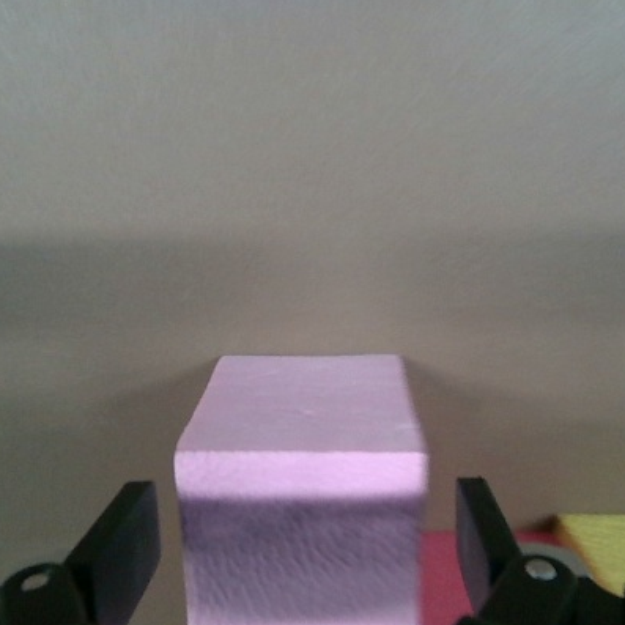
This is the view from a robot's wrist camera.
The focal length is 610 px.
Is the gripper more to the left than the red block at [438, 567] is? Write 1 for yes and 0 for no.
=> 1
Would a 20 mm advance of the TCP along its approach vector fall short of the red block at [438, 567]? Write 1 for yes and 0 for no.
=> 1
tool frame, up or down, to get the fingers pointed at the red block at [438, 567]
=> down
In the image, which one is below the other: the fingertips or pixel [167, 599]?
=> pixel [167, 599]
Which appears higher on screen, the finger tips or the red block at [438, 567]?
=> the finger tips
